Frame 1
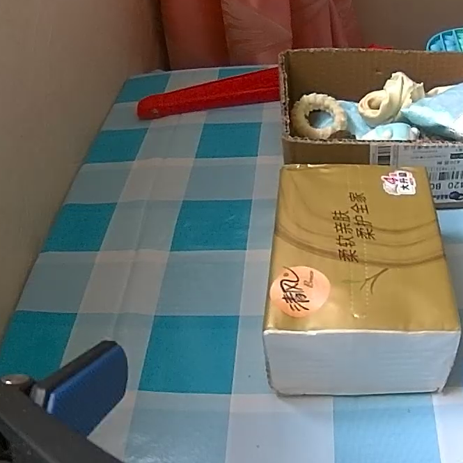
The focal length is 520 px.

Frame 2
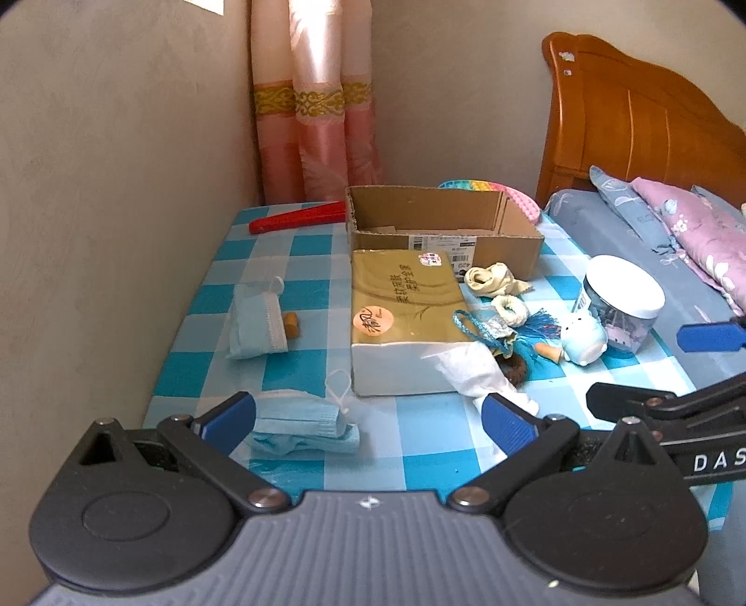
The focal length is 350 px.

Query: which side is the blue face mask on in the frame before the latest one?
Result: right
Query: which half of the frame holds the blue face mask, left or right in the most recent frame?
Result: left
